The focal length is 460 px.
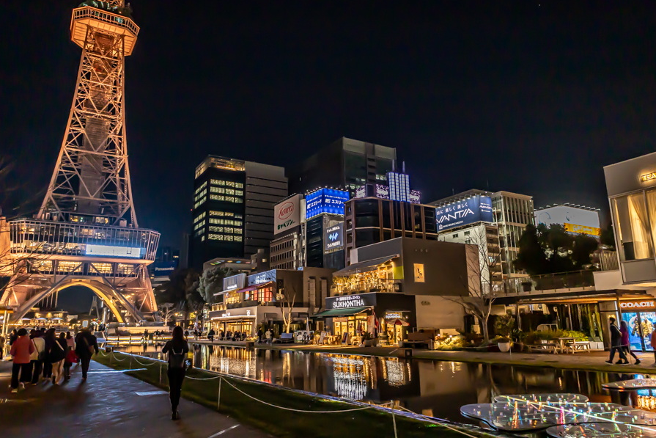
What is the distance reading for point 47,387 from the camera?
42.3 ft

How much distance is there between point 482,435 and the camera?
5339 mm

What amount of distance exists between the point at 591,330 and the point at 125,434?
1032 inches

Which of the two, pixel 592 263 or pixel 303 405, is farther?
pixel 592 263

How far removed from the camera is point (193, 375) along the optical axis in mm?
12957

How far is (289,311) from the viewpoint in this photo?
50954 millimetres

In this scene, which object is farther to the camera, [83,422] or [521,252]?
[521,252]

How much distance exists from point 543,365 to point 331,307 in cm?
2779

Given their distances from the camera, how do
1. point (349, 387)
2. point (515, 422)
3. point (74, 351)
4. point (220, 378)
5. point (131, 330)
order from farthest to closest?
point (131, 330) > point (74, 351) > point (349, 387) > point (220, 378) > point (515, 422)

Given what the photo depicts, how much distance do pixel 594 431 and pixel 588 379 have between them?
768 cm

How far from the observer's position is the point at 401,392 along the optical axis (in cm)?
1121

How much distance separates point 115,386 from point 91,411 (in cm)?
404

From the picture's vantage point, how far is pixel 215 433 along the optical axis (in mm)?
7107

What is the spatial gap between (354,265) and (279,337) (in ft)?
32.5

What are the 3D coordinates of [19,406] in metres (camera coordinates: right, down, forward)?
(-6.61, 4.00, 9.76)

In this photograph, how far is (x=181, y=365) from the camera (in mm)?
8778

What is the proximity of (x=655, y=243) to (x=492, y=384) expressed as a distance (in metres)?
13.6

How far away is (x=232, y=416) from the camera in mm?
8419

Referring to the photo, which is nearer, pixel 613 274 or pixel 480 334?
pixel 613 274

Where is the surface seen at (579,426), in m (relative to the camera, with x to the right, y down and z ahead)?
(3.70, 3.05, 6.76)

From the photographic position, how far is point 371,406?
6817mm

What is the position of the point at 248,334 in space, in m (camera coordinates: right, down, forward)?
(-9.86, 14.22, 56.35)

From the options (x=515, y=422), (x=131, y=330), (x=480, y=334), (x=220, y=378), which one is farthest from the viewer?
(x=131, y=330)
